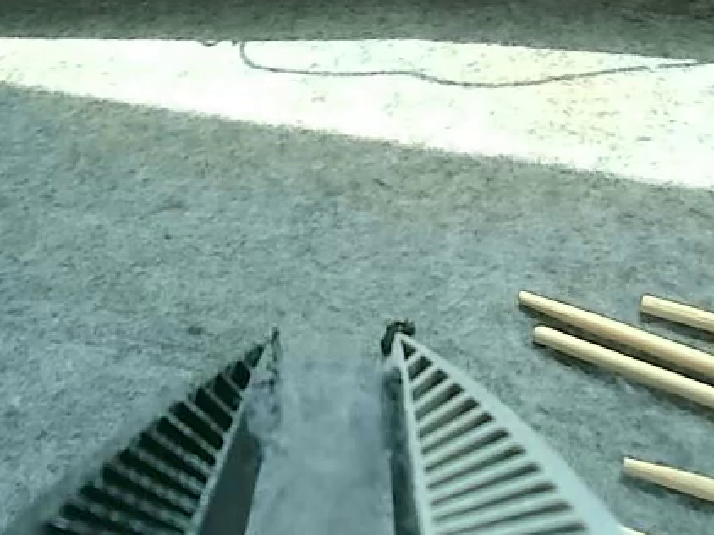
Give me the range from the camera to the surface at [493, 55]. The camera is 35.1cm from the surface at [493, 55].
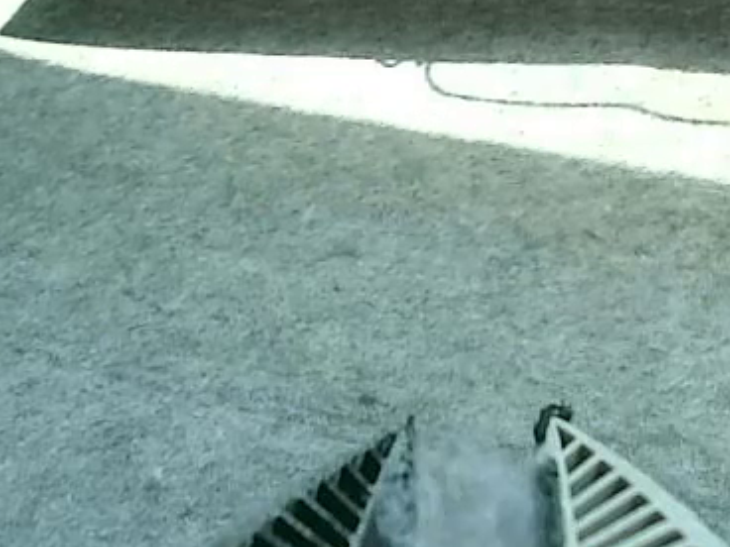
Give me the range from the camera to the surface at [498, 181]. The camera is 32.0cm from the surface at [498, 181].
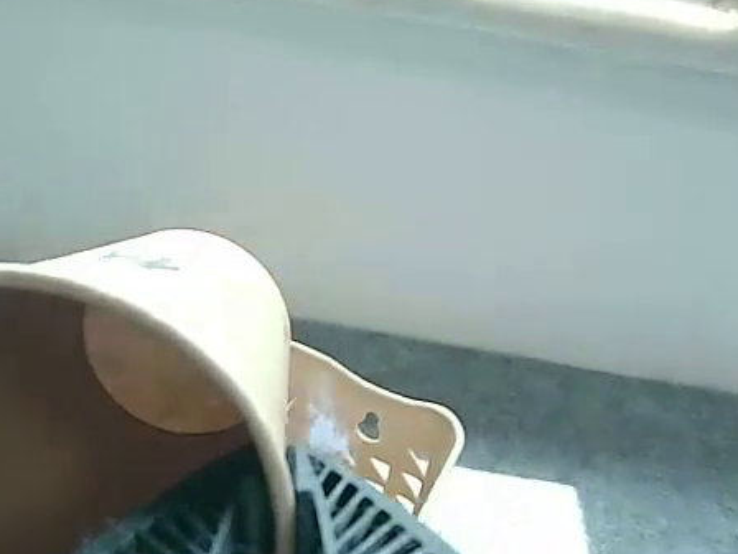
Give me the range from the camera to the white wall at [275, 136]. The camera is 47.4cm from the white wall at [275, 136].
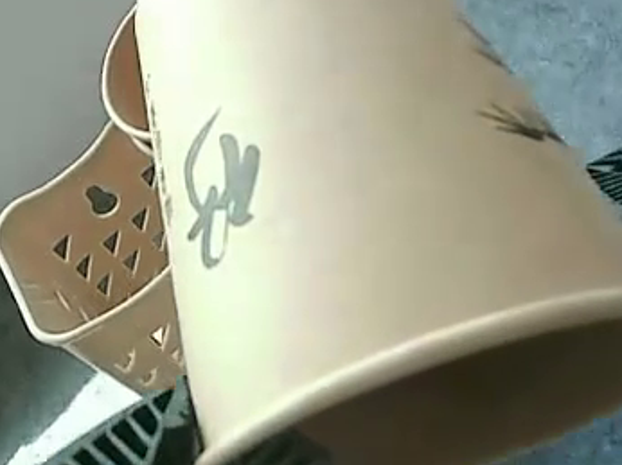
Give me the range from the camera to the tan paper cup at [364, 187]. The camera is 10.8cm from the tan paper cup at [364, 187].
